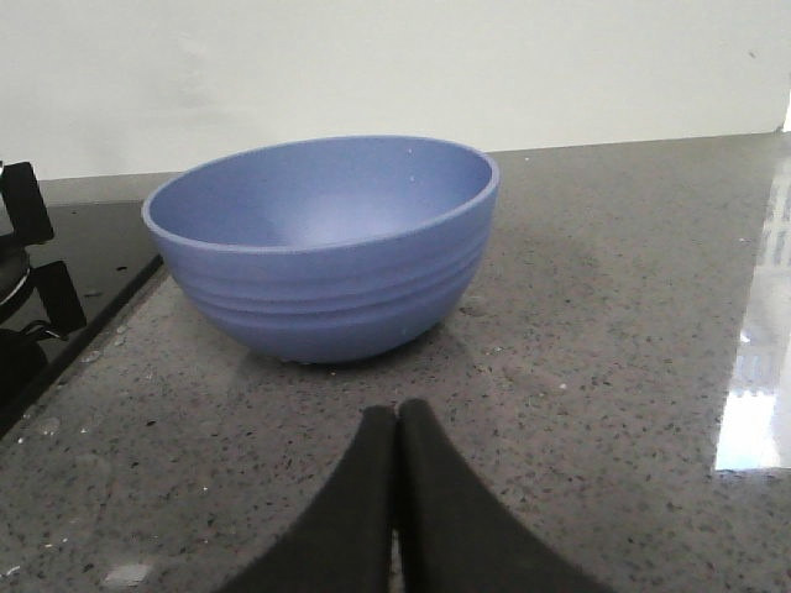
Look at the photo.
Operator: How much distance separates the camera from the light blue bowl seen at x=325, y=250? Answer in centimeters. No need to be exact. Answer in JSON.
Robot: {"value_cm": 20}
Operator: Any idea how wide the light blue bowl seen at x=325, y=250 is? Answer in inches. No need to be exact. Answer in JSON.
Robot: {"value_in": 5}
